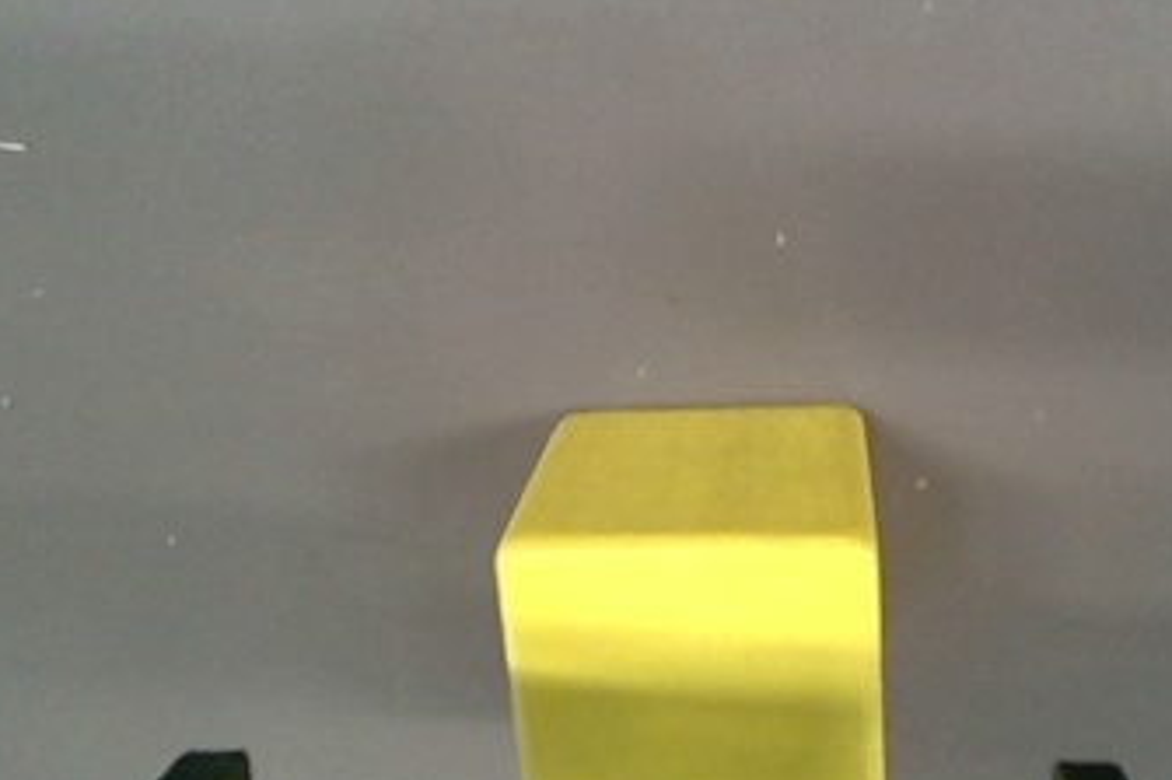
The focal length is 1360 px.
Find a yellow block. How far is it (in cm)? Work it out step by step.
Position in the image: (694, 627)
Endpoints: (503, 640), (884, 631)
Apparent span = sqrt((884 - 503)**2 + (640 - 631)**2) = 381 px
Actual span ~ 4.9 cm
Depth = focal length * actual span / apparent span = 1360 * 4.9 / 381 = 17.5 cm
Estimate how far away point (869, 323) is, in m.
0.213
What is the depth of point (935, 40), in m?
0.200
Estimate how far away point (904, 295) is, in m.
0.212
